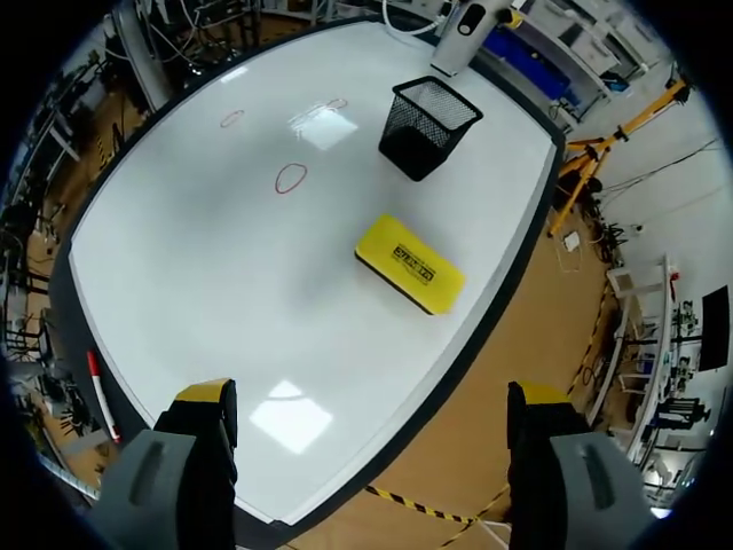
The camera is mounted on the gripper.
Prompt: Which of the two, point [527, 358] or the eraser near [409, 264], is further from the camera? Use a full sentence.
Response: Out of point [527, 358] and the eraser near [409, 264], the one further from the camera is point [527, 358].

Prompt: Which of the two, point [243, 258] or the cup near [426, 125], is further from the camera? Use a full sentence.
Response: Out of point [243, 258] and the cup near [426, 125], the one further from the camera is point [243, 258].

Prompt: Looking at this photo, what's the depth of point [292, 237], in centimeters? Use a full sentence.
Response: The distance between the lens and point [292, 237] is 23.8 cm.

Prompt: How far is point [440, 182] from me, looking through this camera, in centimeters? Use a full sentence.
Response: In camera coordinates, point [440, 182] has a depth of 28.3 cm.

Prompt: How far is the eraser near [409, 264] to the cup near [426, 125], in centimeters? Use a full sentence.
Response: The distance of the eraser near [409, 264] from the cup near [426, 125] is about 13.7 cm.

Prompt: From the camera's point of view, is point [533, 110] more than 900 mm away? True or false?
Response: false

